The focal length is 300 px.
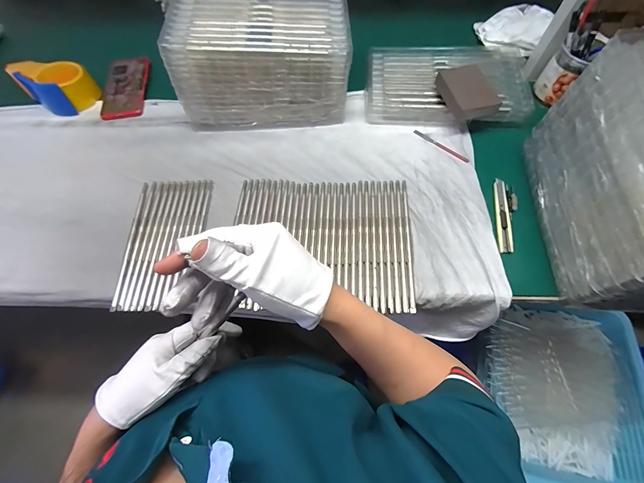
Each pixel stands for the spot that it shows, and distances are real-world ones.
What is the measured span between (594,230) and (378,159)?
0.991 ft

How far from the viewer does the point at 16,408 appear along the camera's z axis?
914mm

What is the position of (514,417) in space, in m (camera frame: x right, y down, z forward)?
(0.361, 0.329, 0.567)

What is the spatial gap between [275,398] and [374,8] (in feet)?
2.68

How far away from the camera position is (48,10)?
0.85 meters

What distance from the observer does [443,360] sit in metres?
0.28

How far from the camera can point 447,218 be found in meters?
0.46

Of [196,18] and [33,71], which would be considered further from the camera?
[33,71]

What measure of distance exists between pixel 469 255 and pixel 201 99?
1.611ft

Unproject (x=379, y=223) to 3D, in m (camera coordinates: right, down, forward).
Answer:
(0.088, -0.028, 0.463)

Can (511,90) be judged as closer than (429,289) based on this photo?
No

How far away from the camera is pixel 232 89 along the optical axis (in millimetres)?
490

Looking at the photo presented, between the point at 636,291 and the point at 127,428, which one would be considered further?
the point at 636,291

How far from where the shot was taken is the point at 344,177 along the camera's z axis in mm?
505

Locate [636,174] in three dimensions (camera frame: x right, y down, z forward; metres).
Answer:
(0.327, -0.070, 0.315)

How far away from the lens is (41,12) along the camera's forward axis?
2.863 feet

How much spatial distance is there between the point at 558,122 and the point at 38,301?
77.0 cm

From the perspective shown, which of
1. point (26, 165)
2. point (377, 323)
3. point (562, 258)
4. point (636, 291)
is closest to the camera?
point (377, 323)

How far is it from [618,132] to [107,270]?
0.66 metres

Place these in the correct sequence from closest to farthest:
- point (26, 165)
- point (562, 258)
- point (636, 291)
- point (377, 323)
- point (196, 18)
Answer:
point (377, 323) → point (636, 291) → point (562, 258) → point (196, 18) → point (26, 165)

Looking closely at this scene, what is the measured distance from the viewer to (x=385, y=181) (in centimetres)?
49.4

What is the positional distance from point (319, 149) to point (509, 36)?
433 millimetres

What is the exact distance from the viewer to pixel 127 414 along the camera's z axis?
0.27 meters
